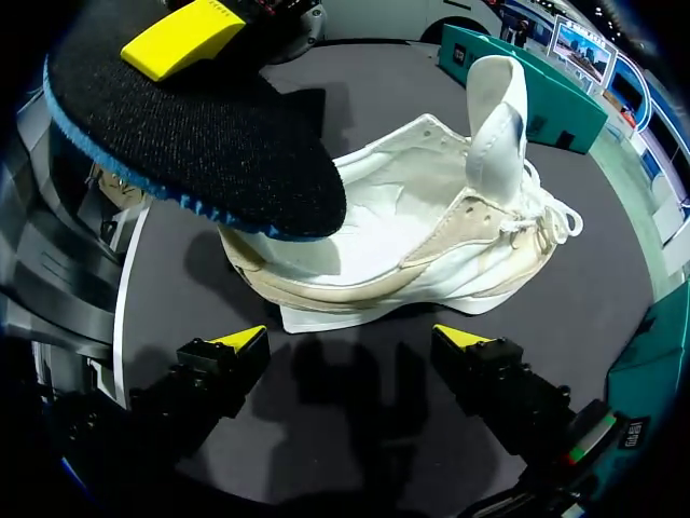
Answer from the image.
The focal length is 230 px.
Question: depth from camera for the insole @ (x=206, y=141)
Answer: 43 mm, roughly.

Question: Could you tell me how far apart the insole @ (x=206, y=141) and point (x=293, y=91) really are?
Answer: roughly 446 mm

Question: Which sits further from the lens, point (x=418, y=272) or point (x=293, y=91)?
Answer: That's point (x=293, y=91).

